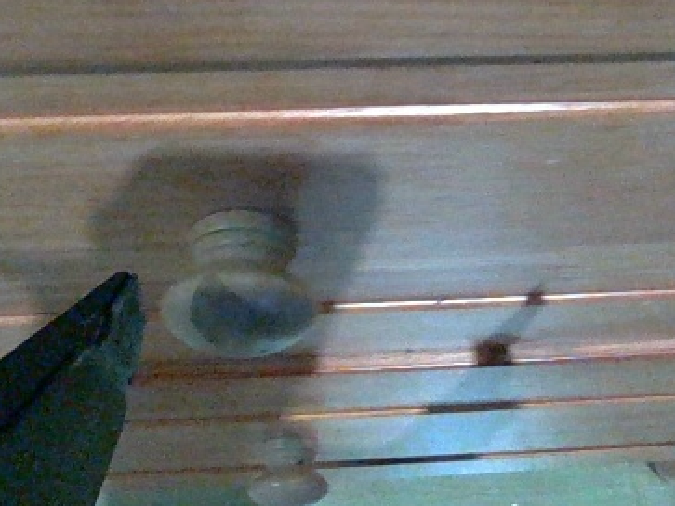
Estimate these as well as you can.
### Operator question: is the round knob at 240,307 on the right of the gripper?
No

